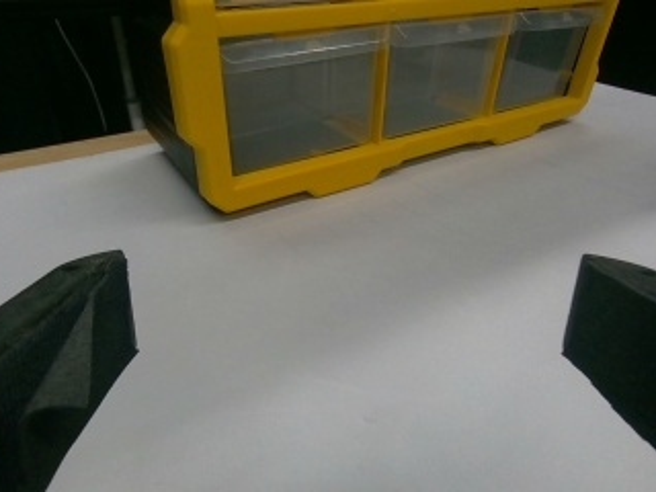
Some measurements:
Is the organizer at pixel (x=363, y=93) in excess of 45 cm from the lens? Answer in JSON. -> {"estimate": false}
